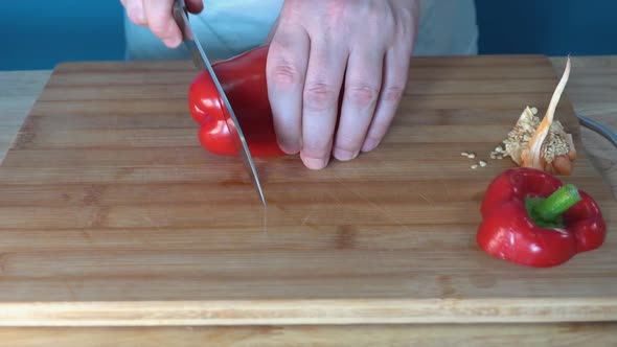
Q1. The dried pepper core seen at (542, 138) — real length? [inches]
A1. 3.1 in.

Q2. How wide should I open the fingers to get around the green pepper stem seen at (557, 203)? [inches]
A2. 0.5 in.

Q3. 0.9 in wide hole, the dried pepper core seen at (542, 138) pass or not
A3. Nope.

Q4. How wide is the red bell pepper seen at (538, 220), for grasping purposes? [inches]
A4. 3.1 in.

